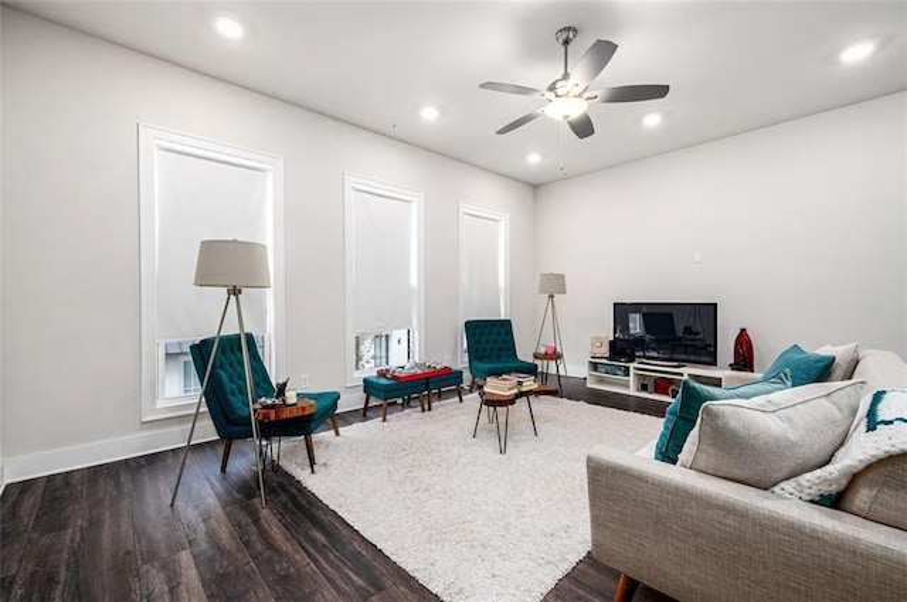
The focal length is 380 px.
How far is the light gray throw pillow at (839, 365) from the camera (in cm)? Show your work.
Edge pixels: (815, 351), (859, 351)
Real size: about 26.2 cm
Size in the image = 859 - 815 = 44 px
Depth = focal length * real size / size in the image = 380 * 26.2 / 44 = 226.3 cm
